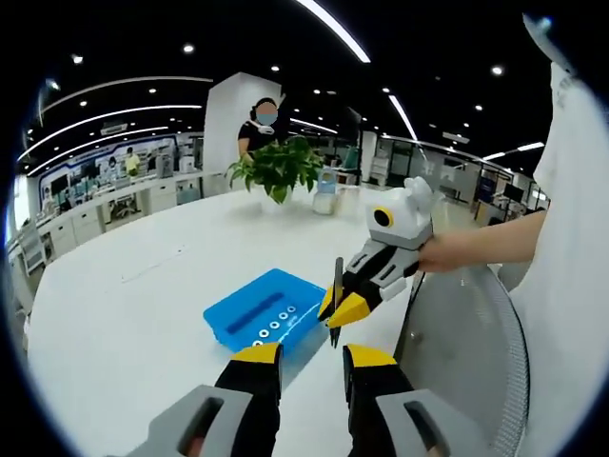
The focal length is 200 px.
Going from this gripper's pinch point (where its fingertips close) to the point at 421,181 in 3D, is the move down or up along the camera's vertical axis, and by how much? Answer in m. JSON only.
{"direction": "up", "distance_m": 0.134}

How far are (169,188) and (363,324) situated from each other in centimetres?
272.6

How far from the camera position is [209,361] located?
225mm

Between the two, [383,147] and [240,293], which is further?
[383,147]

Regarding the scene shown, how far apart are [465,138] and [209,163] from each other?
5597mm

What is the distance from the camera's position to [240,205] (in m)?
0.94

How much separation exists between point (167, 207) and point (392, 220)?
2.76m

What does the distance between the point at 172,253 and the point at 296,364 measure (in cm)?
47.1

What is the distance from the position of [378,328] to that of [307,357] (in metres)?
0.13

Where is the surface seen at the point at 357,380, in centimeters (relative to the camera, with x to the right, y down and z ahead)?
(1.7, 5.5, 6.8)

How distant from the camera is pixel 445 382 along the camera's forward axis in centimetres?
18.2

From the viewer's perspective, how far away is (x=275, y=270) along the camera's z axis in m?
0.37

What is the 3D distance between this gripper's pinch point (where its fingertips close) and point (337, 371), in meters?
0.17

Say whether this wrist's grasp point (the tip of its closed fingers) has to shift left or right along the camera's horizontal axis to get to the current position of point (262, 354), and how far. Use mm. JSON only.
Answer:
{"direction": "left", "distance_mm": 31}

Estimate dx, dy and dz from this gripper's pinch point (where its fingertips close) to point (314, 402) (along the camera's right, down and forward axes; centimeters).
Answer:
(-0.6, 13.4, 7.9)

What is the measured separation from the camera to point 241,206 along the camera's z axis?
92.5 cm

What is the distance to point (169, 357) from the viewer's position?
0.683 feet

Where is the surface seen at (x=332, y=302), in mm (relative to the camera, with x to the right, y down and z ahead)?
(18, 63, 222)

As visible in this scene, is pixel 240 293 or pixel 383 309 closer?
pixel 240 293

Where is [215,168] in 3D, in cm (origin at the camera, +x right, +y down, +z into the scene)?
(-167.4, -128.5, 284.8)

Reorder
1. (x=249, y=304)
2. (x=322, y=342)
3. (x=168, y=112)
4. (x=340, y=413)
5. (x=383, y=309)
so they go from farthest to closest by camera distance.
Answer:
(x=168, y=112), (x=383, y=309), (x=249, y=304), (x=322, y=342), (x=340, y=413)

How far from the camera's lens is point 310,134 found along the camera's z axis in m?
4.81

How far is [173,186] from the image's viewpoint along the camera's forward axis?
6.681 feet

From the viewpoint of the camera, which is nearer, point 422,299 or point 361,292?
point 361,292

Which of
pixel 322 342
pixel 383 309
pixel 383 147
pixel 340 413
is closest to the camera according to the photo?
pixel 340 413

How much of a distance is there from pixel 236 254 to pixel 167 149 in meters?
5.75

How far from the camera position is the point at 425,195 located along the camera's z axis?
200mm
